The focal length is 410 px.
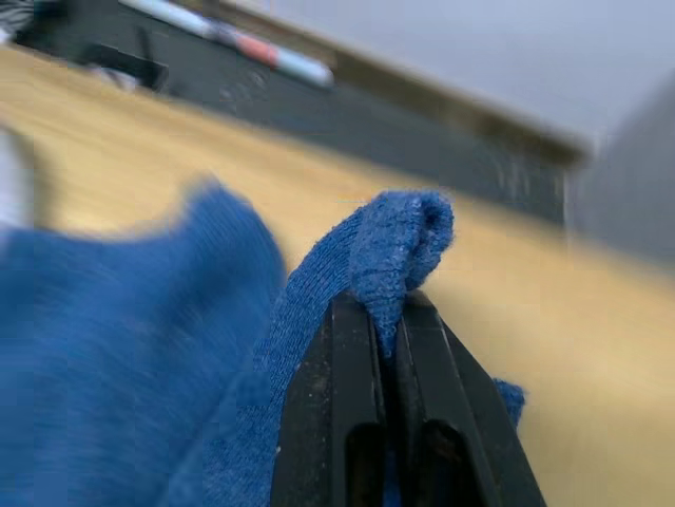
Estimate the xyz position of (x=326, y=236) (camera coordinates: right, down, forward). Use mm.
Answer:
(-3, -4, 106)

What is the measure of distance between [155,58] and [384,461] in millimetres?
1097

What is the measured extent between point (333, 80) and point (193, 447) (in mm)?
995

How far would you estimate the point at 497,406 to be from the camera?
0.063m

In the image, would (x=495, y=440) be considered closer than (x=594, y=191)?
Yes

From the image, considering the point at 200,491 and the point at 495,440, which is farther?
the point at 200,491

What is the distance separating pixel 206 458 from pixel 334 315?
5.5cm

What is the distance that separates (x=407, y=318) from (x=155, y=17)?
1183 millimetres

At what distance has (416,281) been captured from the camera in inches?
3.38

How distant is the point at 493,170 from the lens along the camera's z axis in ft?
3.068

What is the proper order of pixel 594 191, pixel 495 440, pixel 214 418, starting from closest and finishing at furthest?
pixel 495 440 < pixel 214 418 < pixel 594 191

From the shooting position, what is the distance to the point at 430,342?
0.071 m

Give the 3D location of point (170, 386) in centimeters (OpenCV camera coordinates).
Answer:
(-4.5, 3.6, 11.0)

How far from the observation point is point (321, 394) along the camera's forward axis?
6.5 cm

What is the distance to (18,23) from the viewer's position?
0.912 metres

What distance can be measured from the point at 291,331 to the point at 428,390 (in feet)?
0.155

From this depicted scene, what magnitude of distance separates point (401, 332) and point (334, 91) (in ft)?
3.219

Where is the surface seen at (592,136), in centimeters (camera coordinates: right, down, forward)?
(54.9, -24.8, 87.5)

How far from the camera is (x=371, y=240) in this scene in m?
0.087

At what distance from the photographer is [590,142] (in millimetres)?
880

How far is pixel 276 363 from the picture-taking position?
0.330 feet

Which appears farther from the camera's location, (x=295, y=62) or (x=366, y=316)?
(x=295, y=62)

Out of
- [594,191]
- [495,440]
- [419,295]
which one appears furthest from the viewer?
[594,191]
